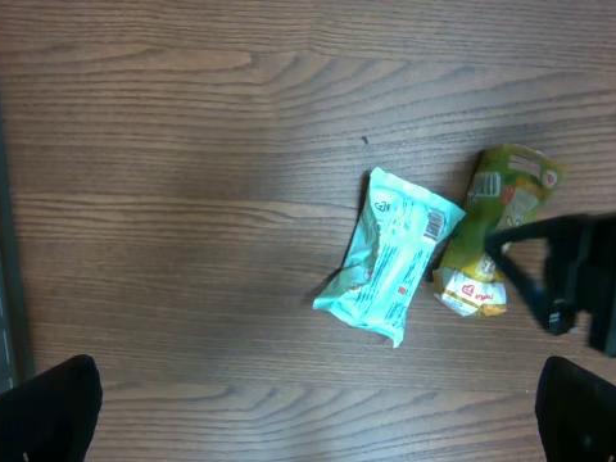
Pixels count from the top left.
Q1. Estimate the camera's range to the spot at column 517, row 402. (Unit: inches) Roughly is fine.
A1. The spot at column 517, row 402 sits about 14 inches away.

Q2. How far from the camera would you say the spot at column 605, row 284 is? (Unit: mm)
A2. It's about 196 millimetres away.

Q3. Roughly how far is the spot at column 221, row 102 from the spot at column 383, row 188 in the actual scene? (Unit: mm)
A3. I'd say 151 millimetres.

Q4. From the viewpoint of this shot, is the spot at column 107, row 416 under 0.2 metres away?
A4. nope

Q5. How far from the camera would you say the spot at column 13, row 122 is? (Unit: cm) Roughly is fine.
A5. Somewhere near 35 centimetres.

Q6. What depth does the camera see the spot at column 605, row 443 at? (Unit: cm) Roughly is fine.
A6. That's 7 centimetres.

